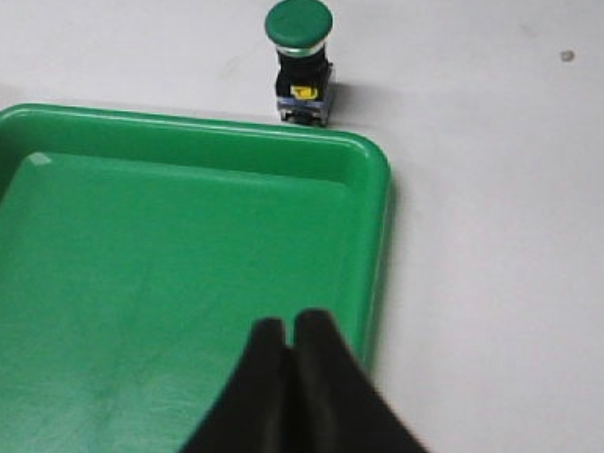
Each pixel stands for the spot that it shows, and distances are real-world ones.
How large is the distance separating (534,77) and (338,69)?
0.407 ft

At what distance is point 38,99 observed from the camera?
0.510 meters

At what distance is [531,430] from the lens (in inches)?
14.74

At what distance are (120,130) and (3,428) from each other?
17.6cm

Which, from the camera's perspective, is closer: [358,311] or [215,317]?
[358,311]

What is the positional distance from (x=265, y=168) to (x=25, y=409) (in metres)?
0.183

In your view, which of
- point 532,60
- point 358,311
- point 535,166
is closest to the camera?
point 358,311

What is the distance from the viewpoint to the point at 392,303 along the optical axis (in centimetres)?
41.2

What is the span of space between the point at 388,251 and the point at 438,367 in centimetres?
6.9

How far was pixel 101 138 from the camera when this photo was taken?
0.468 meters

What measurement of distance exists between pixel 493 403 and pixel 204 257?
169 mm

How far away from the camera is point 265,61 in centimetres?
51.1

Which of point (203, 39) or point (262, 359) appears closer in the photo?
point (262, 359)

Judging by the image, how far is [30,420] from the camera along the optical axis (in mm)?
391

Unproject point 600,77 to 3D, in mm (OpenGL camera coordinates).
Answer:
(186, 93, -482)

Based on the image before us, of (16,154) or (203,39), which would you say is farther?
(203,39)

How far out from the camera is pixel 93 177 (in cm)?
47.0

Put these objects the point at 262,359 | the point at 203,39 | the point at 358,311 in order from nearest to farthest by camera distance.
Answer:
the point at 262,359, the point at 358,311, the point at 203,39

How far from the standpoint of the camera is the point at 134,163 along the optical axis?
0.473 metres

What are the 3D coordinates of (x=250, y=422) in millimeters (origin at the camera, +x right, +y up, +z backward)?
(-6, -21, -84)

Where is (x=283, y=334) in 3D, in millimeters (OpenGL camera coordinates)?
(-3, -15, -109)

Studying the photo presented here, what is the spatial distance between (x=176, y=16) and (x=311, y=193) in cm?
18.6

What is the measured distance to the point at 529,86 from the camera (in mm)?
483
